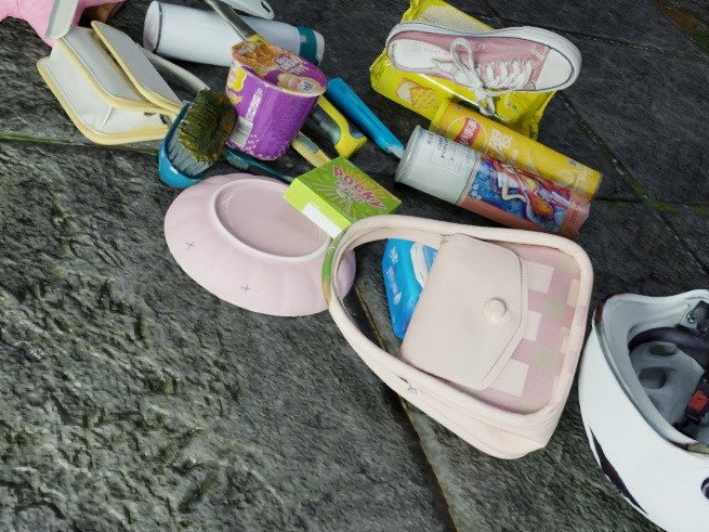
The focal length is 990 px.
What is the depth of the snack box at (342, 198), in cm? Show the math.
Edge pixels: (285, 193), (400, 203)
Physical size across the view ≈ 11.7 cm
Size in pixels = √((400 - 285)² + (203 - 193)²) = 115 px
Depth = focal length · physical size / size in pixels = 990 · 11.7 / 115 = 100.7 cm
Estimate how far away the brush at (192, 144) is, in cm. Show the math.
Edge pixels: (223, 94), (173, 186)
Physical size across the view ≈ 10.7 cm
Size in pixels = √((223 - 173)² + (186 - 94)²) = 105 px
Depth = focal length · physical size / size in pixels = 990 · 10.7 / 105 = 100.9 cm
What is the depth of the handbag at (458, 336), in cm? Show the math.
Edge pixels: (323, 290), (592, 290)
Physical size across the view ≈ 23.5 cm
Size in pixels = 592 - 323 = 269 px
Depth = focal length · physical size / size in pixels = 990 · 23.5 / 269 = 86.5 cm
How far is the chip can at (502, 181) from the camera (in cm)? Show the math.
Edge pixels: (404, 150), (583, 224)
Physical size across the view ≈ 22.2 cm
Size in pixels = √((583 - 404)² + (224 - 150)²) = 194 px
Depth = focal length · physical size / size in pixels = 990 · 22.2 / 194 = 113.3 cm
